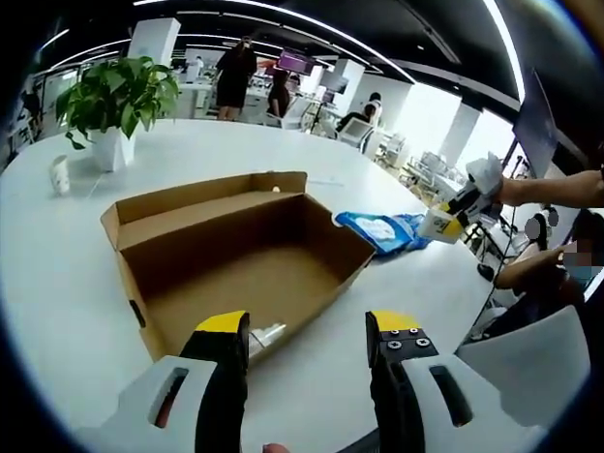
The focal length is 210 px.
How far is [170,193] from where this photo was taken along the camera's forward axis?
0.300 m

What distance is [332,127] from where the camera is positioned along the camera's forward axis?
2.981m

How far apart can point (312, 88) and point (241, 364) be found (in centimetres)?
539.8

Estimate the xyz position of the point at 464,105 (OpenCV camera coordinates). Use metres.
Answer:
(3.911, -2.927, 3.092)

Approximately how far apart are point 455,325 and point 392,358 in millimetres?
408

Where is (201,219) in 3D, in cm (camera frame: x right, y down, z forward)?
(-12.3, -0.8, 22.8)

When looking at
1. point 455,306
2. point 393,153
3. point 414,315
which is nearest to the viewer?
point 414,315

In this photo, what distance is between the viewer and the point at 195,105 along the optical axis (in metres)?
2.550

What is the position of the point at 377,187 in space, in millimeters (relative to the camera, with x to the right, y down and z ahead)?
(294, -154, 752)

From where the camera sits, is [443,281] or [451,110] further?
[451,110]

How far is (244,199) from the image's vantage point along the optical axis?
0.329 m

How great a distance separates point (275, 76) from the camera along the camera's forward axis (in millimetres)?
2353

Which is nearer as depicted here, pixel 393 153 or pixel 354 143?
pixel 354 143

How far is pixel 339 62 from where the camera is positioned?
16.047ft

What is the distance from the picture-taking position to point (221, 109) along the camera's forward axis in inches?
90.15

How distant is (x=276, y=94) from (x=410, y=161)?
10.828 ft

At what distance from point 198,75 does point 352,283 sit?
5932mm

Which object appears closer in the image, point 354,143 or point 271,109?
point 271,109

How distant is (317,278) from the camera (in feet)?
1.053

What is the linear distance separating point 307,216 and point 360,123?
108.80 inches

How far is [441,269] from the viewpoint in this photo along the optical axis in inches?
17.65

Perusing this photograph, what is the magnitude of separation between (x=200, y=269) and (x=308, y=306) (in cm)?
16.1

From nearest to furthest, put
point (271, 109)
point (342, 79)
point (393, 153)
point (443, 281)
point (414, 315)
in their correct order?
point (414, 315) → point (443, 281) → point (271, 109) → point (342, 79) → point (393, 153)
